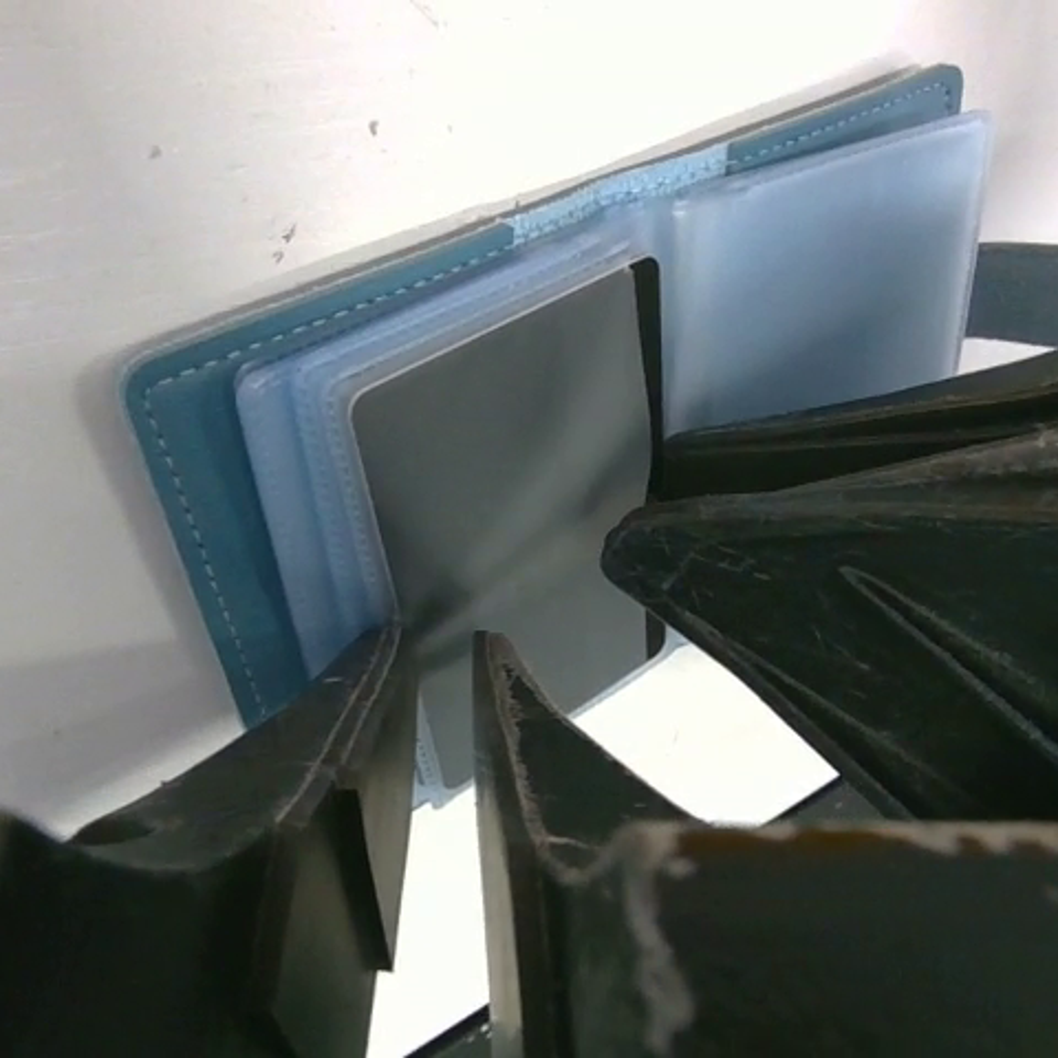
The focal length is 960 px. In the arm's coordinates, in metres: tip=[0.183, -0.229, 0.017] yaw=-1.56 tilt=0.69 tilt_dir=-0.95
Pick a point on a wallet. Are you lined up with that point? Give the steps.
Wallet: pixel (192, 508)
Going straight down, the gripper lands at: (425, 634)
Error right in the image ~ -0.032 m
Error up in the image ~ 0.029 m
Image right, in the arm's axes = (cos(yaw), sin(yaw)) = (cos(-1.56), sin(-1.56)) = (0.011, -1.000)
Image up, in the arm's axes = (-sin(yaw), cos(yaw)) = (1.000, 0.011)
Move = error right * image right + error up * image up = -0.032 * (0.011, -1.000) + 0.029 * (1.000, 0.011) = (0.029, 0.032) m
Target = tip + move = (0.183, -0.229) + (0.029, 0.032) = (0.212, -0.197) m
Distance to move = sqrt(0.029**2 + 0.032**2) = 0.043 m
Lined up (within 0.02 m)? 0.043 >= 0.02, so no
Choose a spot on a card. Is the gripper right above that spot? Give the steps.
Card: pixel (512, 486)
Going straight down, the gripper lands at: (425, 634)
Error right in the image ~ 0.017 m
Error up in the image ~ 0.022 m
Image right, in the arm's axes = (cos(yaw), sin(yaw)) = (cos(-1.56), sin(-1.56)) = (0.011, -1.000)
Image up, in the arm's axes = (-sin(yaw), cos(yaw)) = (1.000, 0.011)
Move = error right * image right + error up * image up = 0.017 * (0.011, -1.000) + 0.022 * (1.000, 0.011) = (0.022, -0.017) m
Target = tip + move = (0.183, -0.229) + (0.022, -0.017) = (0.205, -0.246) m
Distance to move = sqrt(0.022**2 + (-0.017)**2) = 0.028 m
Lined up (within 0.02 m)? 0.028 >= 0.02, so no
